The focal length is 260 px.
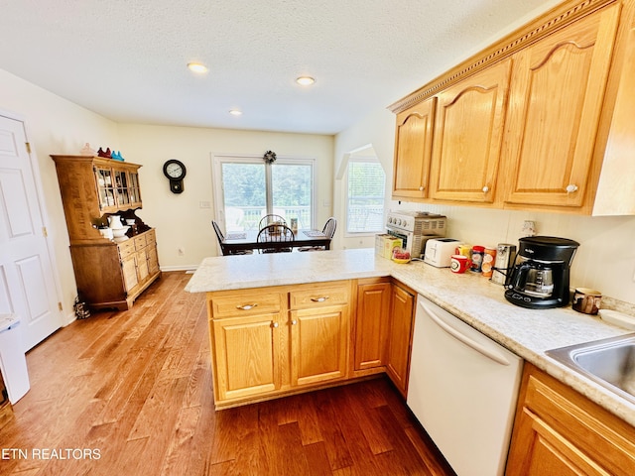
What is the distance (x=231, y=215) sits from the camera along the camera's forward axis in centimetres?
472

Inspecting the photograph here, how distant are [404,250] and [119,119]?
4.35 metres

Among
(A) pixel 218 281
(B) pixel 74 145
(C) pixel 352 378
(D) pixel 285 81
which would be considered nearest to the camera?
(A) pixel 218 281

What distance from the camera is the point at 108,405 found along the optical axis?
176cm

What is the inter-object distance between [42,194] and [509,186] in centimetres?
380

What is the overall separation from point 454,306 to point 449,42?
5.82ft

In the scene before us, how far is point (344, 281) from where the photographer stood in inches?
67.8

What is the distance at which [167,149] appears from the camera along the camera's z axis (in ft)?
13.9

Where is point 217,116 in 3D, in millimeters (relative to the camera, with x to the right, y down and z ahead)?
(-1372, -1672, 3605)

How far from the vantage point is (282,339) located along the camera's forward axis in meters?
1.68

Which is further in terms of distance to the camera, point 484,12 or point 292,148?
point 292,148

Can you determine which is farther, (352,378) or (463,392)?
(352,378)

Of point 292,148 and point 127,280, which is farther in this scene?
point 292,148

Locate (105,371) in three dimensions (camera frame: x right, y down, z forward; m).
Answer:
(-1.68, 1.06, 2.07)

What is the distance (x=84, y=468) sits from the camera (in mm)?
1367

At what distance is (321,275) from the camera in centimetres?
166

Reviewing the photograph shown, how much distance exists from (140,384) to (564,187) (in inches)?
110

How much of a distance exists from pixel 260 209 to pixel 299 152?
1.27 meters

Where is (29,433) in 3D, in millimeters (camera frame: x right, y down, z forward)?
(-1689, 1148, 1535)

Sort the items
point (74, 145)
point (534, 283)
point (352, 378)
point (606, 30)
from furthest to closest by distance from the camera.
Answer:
point (74, 145) > point (352, 378) > point (534, 283) > point (606, 30)

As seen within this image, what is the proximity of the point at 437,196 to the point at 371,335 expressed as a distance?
1068mm

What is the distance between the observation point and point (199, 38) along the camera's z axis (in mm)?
1730

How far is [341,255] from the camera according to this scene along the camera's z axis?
2.15 meters
